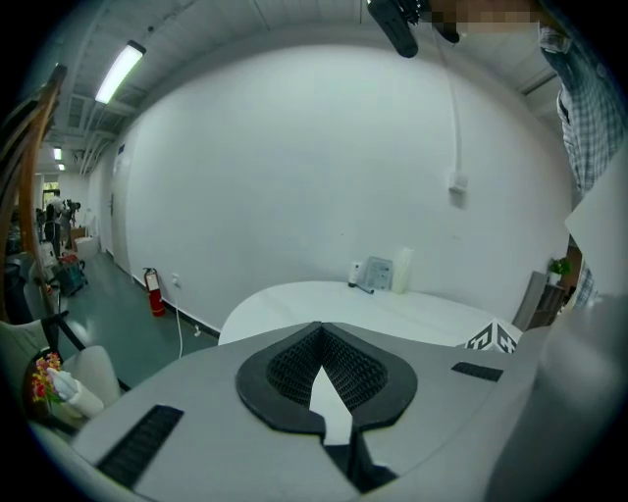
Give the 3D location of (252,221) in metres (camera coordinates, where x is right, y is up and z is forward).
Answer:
(-0.338, 0.149, 0.733)

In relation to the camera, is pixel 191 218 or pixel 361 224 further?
pixel 191 218

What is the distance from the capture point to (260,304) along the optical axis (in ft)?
1.376

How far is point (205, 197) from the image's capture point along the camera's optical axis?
0.757 metres

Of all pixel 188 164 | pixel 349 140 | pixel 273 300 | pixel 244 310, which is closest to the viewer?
pixel 244 310

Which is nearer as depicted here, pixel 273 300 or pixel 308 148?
pixel 273 300

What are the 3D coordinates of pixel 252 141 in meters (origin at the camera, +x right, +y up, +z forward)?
(-0.346, 0.580, 0.656)

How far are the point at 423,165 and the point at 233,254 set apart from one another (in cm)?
109.9

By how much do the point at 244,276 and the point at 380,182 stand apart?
86.4cm

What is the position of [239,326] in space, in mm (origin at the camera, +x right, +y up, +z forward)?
(-190, -189, 317)

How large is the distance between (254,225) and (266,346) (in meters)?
0.752

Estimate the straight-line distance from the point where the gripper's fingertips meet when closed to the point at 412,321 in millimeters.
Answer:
496

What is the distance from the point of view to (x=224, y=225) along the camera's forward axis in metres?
0.767

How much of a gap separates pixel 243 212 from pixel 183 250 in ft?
2.089

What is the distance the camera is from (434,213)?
1.923ft

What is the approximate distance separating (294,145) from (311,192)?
0.257m

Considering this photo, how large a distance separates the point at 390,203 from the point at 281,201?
1.676 feet

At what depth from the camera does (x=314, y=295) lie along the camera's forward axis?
0.530 m

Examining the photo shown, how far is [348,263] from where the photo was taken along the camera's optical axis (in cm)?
69.4

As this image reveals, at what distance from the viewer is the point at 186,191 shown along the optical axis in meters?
0.775

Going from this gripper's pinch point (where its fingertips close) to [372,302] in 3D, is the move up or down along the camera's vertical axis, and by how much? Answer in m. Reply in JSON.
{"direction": "down", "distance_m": 0.152}

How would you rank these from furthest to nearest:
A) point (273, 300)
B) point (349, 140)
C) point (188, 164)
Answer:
point (188, 164)
point (349, 140)
point (273, 300)

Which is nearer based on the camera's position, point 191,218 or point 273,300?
point 273,300

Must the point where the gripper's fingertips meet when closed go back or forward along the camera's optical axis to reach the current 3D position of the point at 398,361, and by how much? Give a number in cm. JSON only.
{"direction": "back", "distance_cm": 5.8}

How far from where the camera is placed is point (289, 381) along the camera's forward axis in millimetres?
63

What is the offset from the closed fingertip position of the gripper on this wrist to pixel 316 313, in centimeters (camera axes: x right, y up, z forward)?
(-1.0, -14.1, 32.0)

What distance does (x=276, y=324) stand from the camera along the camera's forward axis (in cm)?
35.4
